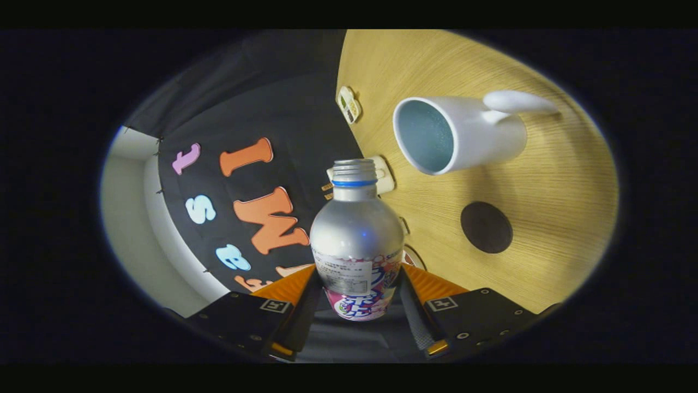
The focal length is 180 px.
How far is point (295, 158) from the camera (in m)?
0.698
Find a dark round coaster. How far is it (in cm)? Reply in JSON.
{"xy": [486, 225], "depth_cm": 18.7}
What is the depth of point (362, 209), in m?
0.098
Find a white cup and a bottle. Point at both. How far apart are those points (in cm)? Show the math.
White cup: at (459, 132), depth: about 8.8 cm
Bottle: at (357, 236), depth: about 9.2 cm
Gap across the image: about 9.5 cm
Depth gap = 9.2 - 8.8 = 0.4 cm
Total distance = sqrt(gap across the image^2 + depth gap^2) = sqrt(9.5^2 + 0.4^2) = 9.5 cm
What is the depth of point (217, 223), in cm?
73.2
